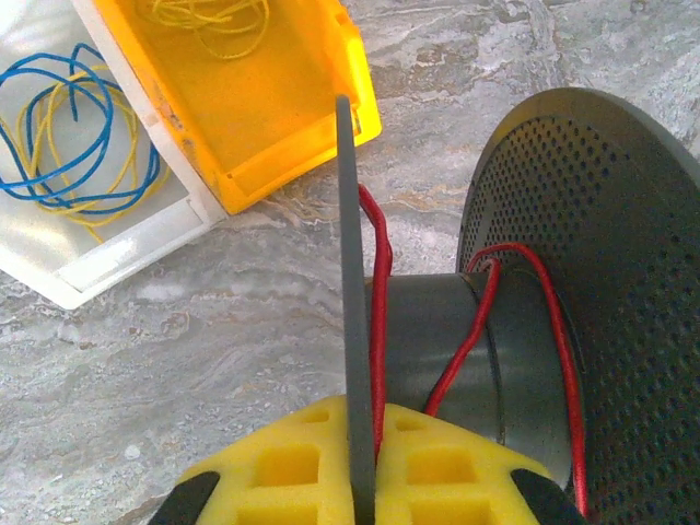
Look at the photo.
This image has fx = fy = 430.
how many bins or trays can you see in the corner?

there are two, side by side.

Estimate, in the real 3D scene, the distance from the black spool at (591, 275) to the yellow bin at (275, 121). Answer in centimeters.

about 26.5 centimeters

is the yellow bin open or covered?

open at the top

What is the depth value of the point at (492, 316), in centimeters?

about 12.4 centimeters

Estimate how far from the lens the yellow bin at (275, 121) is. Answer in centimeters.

about 31.8 centimeters

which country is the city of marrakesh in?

morocco

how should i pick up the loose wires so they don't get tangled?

gently, keeping the loops together

